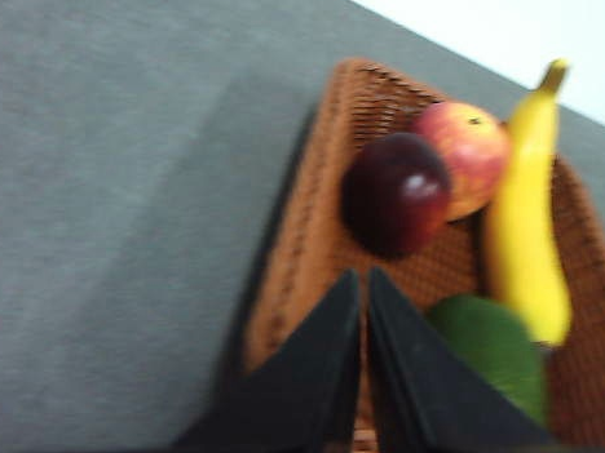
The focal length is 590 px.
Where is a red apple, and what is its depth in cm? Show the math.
Position in the image: (466, 155)
Opposite edges: (450, 101), (487, 202)
Size in the image = sqrt((487 - 450)**2 + (202 - 101)**2) = 108 px
Physical size ~ 6.9 cm
Distance = focal length * physical size / size in the image = 590 * 6.9 / 108 = 37.7 cm
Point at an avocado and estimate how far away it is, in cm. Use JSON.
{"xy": [500, 350], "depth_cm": 23.9}
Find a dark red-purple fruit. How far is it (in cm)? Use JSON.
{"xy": [394, 192], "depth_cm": 30.8}
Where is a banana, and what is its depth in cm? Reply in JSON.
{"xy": [528, 209], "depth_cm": 36.6}
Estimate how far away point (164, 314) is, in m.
0.249
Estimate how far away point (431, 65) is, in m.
0.662
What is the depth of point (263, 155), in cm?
36.9
